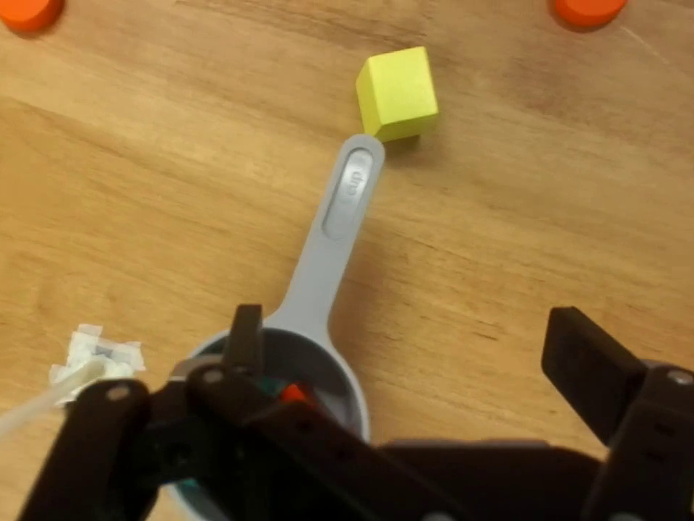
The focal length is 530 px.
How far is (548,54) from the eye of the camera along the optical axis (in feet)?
0.934

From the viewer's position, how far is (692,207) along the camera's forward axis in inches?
10.97

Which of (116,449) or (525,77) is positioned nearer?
(116,449)

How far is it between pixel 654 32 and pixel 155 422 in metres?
0.305

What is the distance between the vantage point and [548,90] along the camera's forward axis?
0.283 meters

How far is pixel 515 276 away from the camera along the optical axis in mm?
275

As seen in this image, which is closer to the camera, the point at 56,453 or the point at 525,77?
the point at 56,453

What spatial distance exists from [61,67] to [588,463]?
30.7 cm

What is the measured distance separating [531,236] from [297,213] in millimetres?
119

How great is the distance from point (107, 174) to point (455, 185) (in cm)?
18.5

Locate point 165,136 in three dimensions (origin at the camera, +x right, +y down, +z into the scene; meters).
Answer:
(-0.098, -0.067, 0.279)

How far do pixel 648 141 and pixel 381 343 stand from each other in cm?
16.9

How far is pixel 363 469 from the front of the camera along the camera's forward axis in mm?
81

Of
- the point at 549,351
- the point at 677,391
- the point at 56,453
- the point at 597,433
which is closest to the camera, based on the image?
the point at 56,453

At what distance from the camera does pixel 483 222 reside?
0.909ft

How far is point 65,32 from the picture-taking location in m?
0.284

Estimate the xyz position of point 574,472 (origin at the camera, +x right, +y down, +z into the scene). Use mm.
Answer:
(38, 36, 93)

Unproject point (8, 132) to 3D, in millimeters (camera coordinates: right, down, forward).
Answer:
(-186, -71, 279)

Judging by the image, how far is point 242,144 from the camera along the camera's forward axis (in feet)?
0.916

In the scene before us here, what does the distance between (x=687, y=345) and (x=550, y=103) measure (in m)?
0.137

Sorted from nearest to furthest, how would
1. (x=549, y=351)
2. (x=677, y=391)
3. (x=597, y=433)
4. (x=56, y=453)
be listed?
1. (x=56, y=453)
2. (x=677, y=391)
3. (x=597, y=433)
4. (x=549, y=351)

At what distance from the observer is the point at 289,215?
10.87 inches

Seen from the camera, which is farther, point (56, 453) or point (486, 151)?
point (486, 151)
